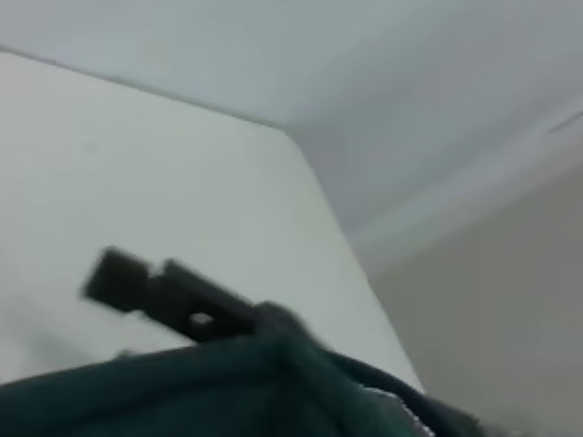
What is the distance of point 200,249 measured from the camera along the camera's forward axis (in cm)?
67.6

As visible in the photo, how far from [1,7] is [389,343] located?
0.417 m

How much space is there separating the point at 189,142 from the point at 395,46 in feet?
0.585

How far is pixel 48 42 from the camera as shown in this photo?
603mm

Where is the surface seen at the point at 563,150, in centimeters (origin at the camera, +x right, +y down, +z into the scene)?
(29.5, -7.3, 138.7)

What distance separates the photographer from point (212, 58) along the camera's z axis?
717 millimetres

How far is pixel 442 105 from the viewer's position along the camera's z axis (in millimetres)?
1025

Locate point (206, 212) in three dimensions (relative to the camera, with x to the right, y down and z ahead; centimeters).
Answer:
(-4.8, -0.4, 70.6)

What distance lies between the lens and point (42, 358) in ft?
1.632

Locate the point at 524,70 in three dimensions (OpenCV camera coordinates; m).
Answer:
(0.187, -0.119, 1.031)

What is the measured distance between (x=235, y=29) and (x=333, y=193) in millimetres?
456

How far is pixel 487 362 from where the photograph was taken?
61.29 inches

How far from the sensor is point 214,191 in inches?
28.84

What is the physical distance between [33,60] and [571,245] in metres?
1.016

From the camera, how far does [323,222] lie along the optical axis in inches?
34.58

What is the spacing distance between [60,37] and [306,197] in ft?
0.998

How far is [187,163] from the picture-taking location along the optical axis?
0.719m

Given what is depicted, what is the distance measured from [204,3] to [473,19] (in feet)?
0.906
